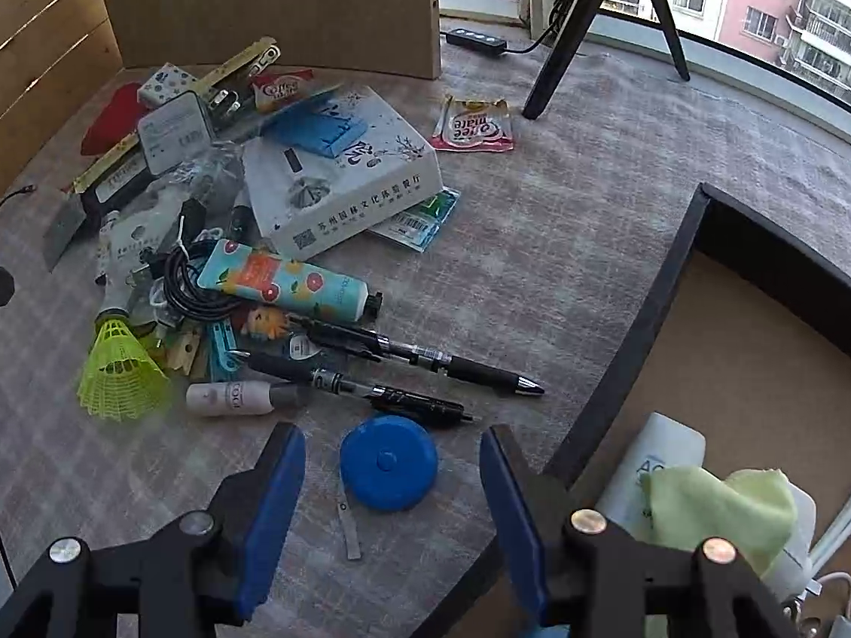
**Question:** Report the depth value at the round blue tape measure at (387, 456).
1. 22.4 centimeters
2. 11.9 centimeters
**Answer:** 1

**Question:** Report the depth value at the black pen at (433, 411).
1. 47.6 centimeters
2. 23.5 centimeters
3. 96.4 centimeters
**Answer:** 2

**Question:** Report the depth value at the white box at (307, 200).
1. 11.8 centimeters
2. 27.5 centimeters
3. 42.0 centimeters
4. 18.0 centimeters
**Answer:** 2

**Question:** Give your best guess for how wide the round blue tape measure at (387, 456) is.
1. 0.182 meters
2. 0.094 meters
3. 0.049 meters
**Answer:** 3

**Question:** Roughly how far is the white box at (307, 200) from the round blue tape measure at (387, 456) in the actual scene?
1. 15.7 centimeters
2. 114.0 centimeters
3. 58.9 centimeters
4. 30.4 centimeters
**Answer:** 1

